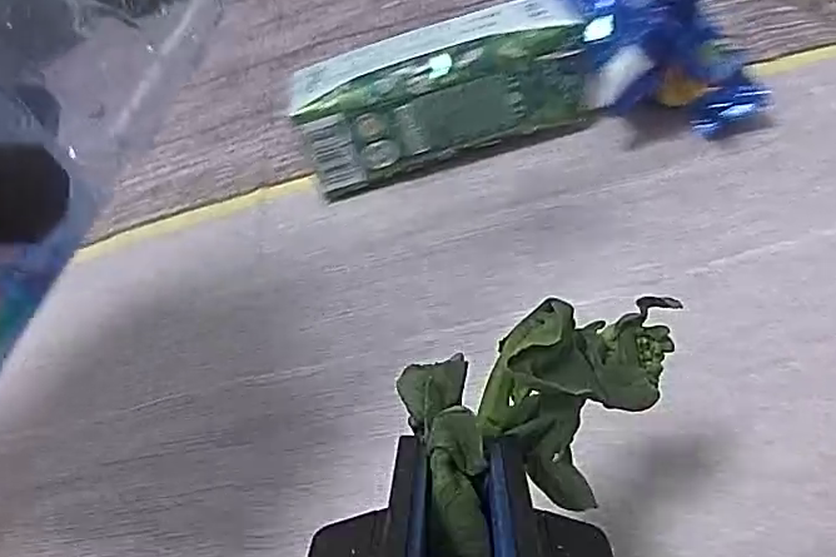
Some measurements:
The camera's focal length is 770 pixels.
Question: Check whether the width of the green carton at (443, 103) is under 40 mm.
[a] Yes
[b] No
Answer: [b] No

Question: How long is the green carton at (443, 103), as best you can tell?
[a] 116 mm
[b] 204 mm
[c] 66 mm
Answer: [a] 116 mm

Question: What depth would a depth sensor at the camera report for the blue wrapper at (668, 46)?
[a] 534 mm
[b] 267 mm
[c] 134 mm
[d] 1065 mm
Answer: [b] 267 mm

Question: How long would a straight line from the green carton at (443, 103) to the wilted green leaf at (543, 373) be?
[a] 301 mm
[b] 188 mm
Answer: [b] 188 mm

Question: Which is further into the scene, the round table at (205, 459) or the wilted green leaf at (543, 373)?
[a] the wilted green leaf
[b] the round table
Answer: [b] the round table

